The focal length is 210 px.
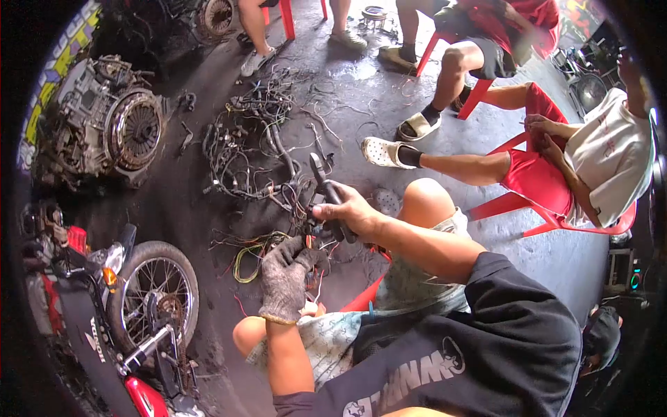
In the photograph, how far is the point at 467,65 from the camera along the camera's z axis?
0.51 m

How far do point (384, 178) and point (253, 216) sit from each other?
633 mm

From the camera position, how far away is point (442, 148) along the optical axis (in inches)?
38.31

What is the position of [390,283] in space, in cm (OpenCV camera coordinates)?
(11.7, 16.5, 46.1)

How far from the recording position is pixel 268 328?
0.29 metres

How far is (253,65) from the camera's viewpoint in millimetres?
1043

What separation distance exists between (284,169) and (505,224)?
3.870 ft

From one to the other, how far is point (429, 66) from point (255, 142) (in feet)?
3.77

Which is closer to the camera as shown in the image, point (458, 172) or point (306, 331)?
point (306, 331)

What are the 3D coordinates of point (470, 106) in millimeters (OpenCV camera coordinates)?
(673, -538, 852)

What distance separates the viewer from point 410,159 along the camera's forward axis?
2.743 feet

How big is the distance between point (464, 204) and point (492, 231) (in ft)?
0.73

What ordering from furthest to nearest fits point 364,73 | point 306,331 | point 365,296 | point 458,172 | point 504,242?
1. point 364,73
2. point 504,242
3. point 458,172
4. point 365,296
5. point 306,331

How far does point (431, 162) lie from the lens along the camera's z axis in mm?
776

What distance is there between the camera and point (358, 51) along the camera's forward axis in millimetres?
1109

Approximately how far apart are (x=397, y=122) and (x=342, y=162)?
0.36 m

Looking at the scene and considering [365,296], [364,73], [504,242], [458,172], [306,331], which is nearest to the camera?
[306,331]

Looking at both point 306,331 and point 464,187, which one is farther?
point 464,187

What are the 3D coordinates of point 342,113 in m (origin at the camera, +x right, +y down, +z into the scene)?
(0.013, -0.491, 1.007)

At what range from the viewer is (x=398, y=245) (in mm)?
331

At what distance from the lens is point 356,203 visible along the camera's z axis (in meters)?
0.31

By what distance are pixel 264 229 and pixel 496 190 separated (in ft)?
3.93

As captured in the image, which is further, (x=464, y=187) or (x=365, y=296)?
(x=464, y=187)
